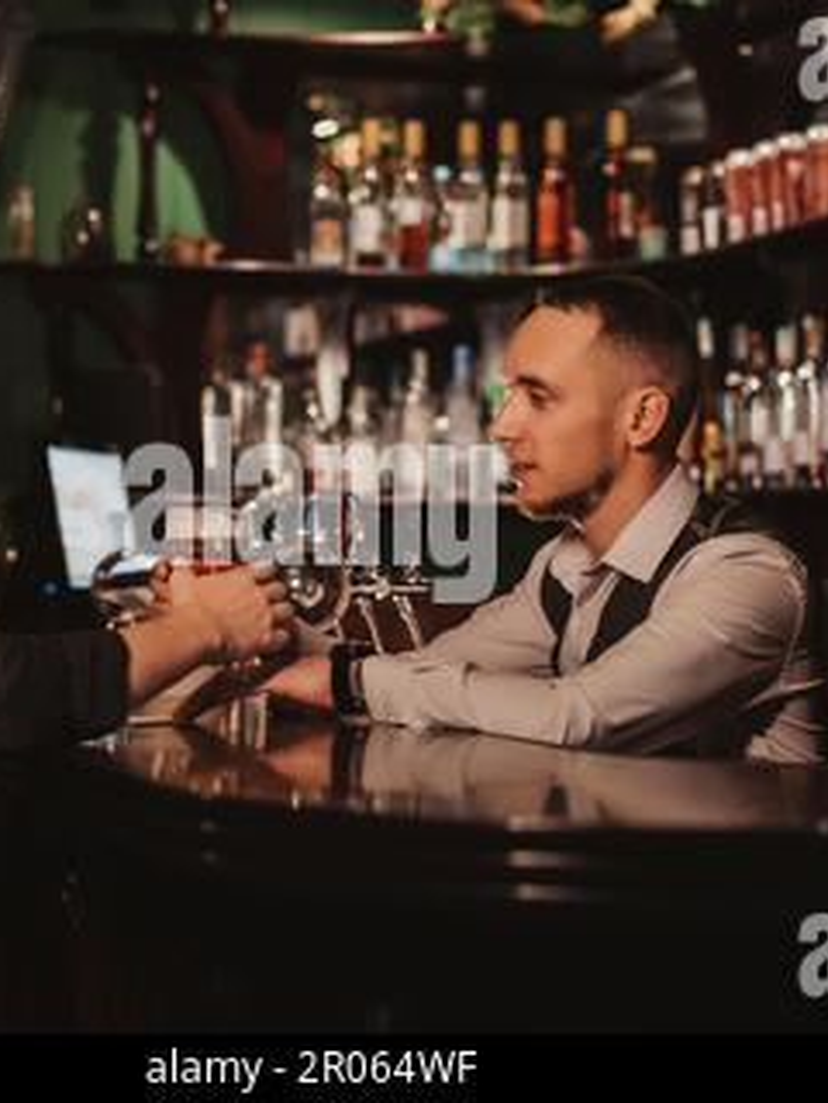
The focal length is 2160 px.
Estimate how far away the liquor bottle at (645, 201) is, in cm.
555.1
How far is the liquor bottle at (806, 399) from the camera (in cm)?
468.8
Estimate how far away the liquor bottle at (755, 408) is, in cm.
487.3
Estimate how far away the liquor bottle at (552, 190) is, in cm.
555.1
